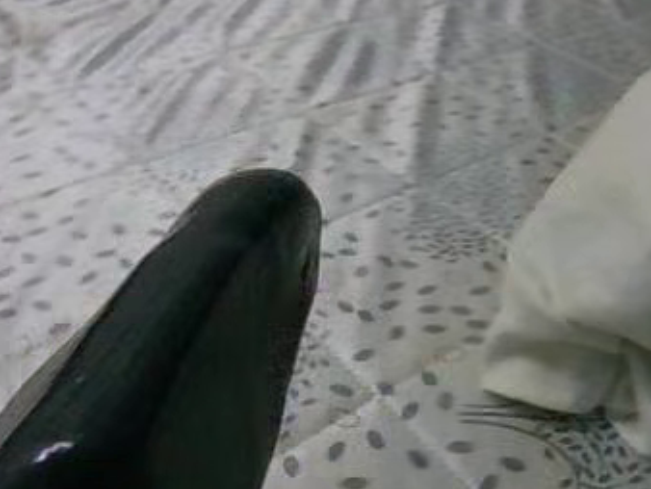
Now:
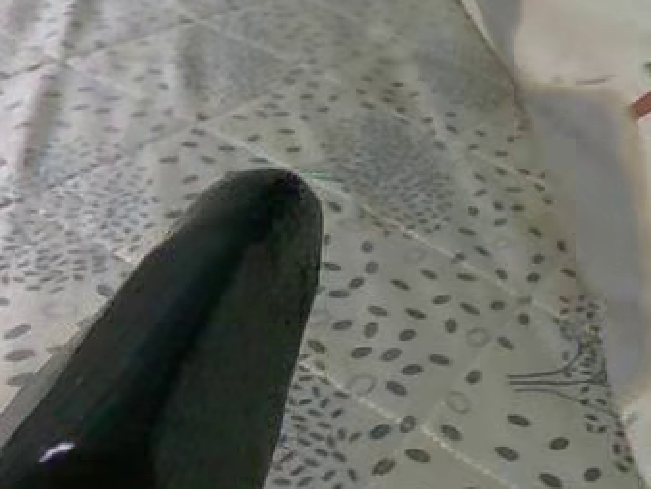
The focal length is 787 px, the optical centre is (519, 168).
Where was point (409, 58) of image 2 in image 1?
out of view
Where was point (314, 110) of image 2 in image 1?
hidden
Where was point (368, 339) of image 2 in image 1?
out of view
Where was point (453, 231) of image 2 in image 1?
out of view
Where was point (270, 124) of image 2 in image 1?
hidden
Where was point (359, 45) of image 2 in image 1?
out of view
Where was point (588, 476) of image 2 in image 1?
out of view
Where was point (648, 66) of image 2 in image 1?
out of view
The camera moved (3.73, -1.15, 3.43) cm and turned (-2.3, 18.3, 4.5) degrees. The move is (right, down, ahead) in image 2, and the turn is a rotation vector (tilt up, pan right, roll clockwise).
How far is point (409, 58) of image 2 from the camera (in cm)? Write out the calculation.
In image 1: out of view, so can't triangulate
Depth by eye ≈ 54.0 cm
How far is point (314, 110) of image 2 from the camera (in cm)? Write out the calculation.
In image 1: hidden, so can't triangulate
Depth by eye ≈ 45.0 cm
